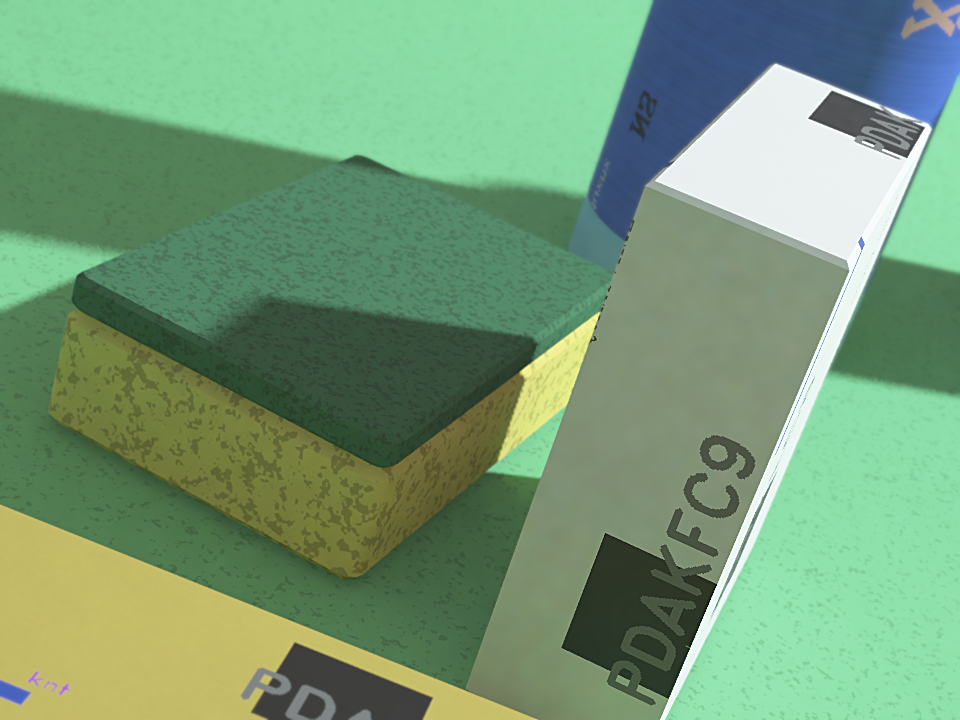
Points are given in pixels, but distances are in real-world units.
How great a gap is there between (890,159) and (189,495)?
4.67 inches

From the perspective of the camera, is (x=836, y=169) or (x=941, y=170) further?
(x=941, y=170)

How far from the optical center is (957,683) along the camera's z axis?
30.7cm

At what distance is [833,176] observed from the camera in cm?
25.2

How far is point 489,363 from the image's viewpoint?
0.979 ft

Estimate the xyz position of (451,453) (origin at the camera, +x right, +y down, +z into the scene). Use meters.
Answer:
(-0.005, 0.015, 0.296)

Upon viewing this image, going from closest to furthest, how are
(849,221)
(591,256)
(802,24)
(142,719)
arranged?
(142,719) < (849,221) < (802,24) < (591,256)

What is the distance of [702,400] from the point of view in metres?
0.237

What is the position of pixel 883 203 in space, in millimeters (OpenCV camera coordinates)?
(54, -21, 249)

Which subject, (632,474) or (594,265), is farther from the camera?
(594,265)

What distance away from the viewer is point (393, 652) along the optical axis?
0.270m

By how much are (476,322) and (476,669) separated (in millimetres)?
68

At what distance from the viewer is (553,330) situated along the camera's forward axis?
0.318m

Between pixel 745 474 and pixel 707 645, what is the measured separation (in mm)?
65

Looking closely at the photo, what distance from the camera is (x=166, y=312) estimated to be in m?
0.282

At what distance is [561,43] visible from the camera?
22.10 inches

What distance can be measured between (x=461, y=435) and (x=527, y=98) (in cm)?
22.7
